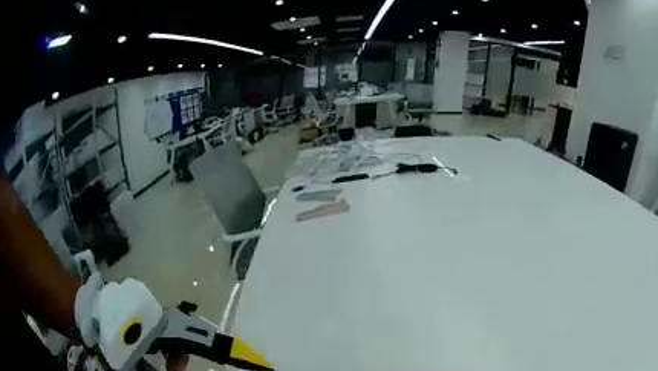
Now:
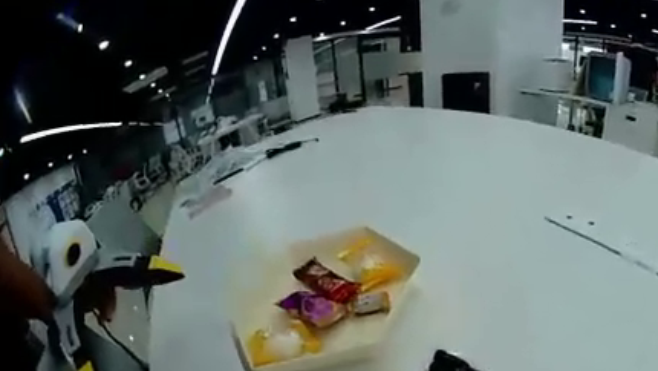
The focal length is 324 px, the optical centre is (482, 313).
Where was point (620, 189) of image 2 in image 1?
out of view
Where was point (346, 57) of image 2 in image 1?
[499, 64]
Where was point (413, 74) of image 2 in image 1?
[563, 109]
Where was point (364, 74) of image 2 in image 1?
[513, 87]
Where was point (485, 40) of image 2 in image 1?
[642, 100]
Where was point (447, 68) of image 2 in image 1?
[599, 117]
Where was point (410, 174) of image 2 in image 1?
[550, 286]
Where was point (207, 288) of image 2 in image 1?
[296, 357]
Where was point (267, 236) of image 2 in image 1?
[376, 314]
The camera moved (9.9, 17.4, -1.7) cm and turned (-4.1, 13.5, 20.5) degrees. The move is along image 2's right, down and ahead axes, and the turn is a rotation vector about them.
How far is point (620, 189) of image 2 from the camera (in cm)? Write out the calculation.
In image 1: out of view, so can't triangulate
Estimated depth ≈ 55.9 cm
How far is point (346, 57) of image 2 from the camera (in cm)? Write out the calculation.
In image 1: (499, 64)
Lens distortion: too large to triangulate
Estimated depth ≈ 434.7 cm
